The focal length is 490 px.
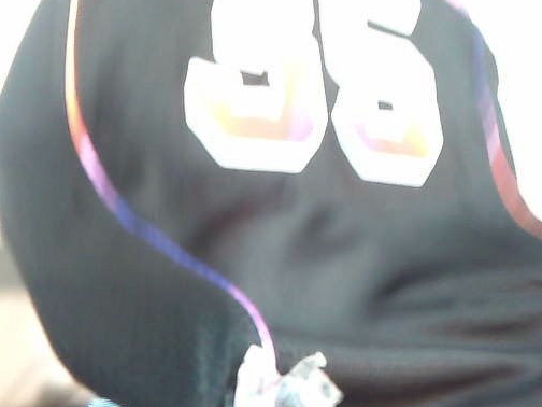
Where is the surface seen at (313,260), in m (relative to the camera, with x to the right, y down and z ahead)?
(0.027, 0.035, 0.305)

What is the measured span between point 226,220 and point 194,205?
2.1 cm

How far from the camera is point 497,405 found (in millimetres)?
318

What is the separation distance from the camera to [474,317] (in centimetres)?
34.5

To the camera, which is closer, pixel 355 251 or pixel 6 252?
pixel 6 252

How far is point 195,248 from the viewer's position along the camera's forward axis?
274mm

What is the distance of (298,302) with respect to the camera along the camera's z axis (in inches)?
11.38

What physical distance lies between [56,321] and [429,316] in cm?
23.1

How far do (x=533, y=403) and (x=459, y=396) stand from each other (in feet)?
0.201

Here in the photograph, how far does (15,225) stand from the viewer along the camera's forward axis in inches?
8.97

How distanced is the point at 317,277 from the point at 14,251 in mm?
169

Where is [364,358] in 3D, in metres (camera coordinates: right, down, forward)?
(0.054, 0.091, 0.287)

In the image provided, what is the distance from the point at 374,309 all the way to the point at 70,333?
0.599ft

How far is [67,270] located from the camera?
23.0cm

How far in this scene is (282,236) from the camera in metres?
0.300

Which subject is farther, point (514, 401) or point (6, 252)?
point (514, 401)

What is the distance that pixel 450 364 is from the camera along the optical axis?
0.309 metres

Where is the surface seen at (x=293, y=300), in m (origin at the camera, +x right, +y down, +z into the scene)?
(0.013, 0.058, 0.288)

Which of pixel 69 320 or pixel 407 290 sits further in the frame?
pixel 407 290

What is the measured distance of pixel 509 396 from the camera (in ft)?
1.059
